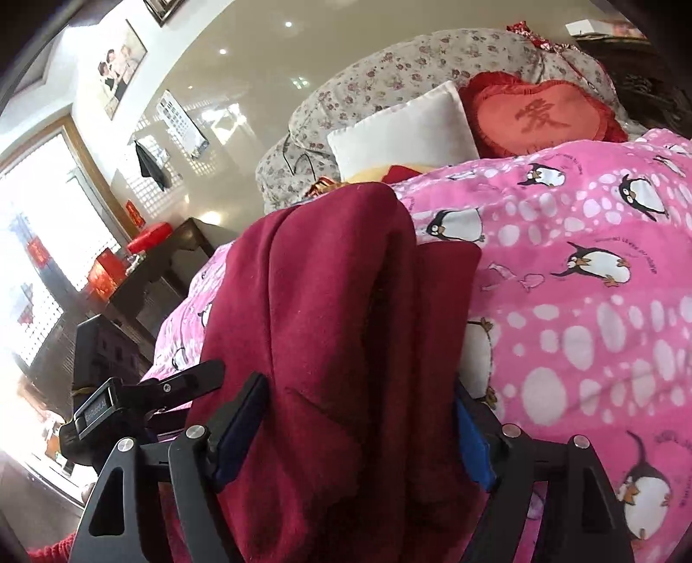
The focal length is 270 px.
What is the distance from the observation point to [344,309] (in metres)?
0.099

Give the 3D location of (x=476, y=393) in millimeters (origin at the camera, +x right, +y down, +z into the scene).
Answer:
(52, 35, 96)

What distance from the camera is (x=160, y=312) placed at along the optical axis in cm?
205.1

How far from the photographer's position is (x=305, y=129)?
0.747 m

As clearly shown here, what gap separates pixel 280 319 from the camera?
116 millimetres

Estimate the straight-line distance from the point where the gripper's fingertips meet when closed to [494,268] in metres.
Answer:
0.116

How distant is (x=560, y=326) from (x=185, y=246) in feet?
6.537

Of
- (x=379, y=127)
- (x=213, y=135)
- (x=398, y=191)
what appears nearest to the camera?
(x=398, y=191)

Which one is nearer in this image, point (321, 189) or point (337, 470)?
point (337, 470)

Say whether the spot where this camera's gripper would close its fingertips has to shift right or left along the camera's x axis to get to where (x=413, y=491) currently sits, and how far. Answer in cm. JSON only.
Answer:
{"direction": "right", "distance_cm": 2.4}

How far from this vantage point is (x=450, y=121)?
49.6cm

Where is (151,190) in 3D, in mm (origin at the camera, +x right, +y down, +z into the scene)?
(-1508, -899, 1503)

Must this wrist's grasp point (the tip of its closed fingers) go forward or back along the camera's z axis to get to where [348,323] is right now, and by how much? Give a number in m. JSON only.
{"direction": "back", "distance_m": 0.032}

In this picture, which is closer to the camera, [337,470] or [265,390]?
[337,470]

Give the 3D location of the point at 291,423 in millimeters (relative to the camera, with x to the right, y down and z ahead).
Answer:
(-20, 41, 88)

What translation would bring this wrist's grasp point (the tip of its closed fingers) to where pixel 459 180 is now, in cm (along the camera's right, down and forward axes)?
(12.5, -17.9, 12.9)

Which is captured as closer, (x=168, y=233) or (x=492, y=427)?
(x=492, y=427)

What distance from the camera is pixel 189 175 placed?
133.1cm

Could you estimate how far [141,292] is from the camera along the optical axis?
1275 mm

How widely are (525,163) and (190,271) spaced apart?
2.345 metres

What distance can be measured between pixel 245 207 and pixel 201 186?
36.7 cm

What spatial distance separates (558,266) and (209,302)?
36.5 centimetres

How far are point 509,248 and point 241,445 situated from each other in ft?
0.638

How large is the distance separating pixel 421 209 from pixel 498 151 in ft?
1.537

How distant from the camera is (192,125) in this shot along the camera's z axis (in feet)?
3.501

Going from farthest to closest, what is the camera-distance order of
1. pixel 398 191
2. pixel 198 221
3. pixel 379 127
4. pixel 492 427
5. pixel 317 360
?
pixel 198 221, pixel 379 127, pixel 398 191, pixel 317 360, pixel 492 427

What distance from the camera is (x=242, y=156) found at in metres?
1.148
